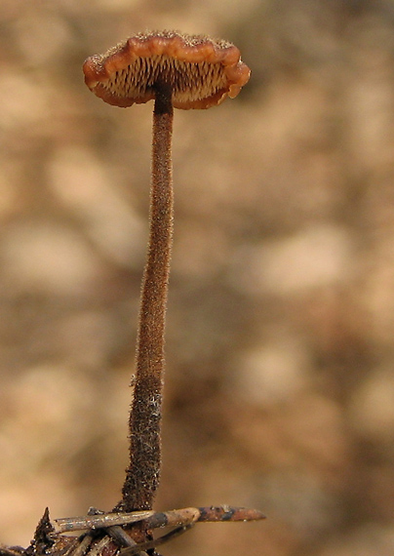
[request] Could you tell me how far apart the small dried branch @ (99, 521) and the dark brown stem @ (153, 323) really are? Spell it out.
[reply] Two centimetres
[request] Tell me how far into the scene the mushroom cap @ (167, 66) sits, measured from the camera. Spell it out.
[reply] Ten centimetres
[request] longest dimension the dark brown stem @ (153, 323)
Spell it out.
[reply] Four centimetres
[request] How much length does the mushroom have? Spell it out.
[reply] Five centimetres
